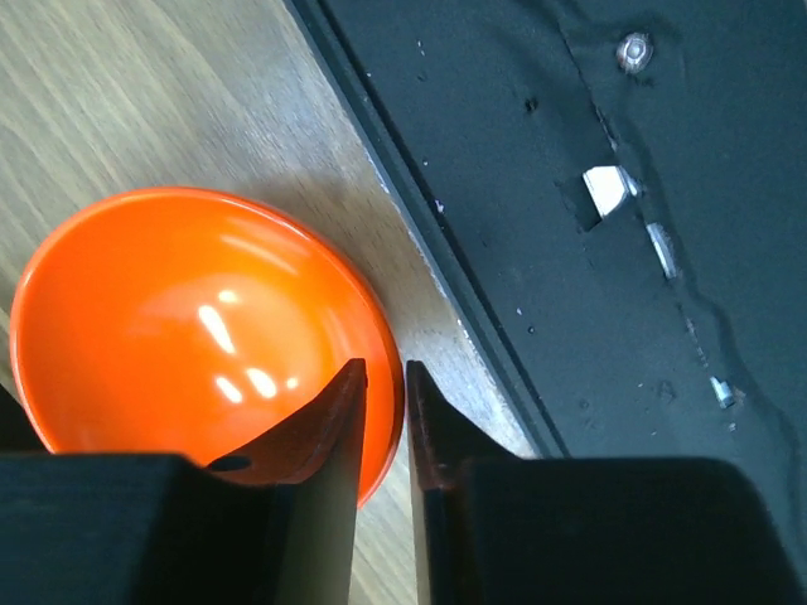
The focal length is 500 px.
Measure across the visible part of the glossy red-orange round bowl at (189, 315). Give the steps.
Physical span ≈ 11.0 cm
Edges: (14, 302), (400, 367)
Span in pixels = √((400 - 14)² + (367 - 302)²) = 391 px
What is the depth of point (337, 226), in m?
0.176
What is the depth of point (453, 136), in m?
0.164
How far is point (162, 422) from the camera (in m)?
0.171
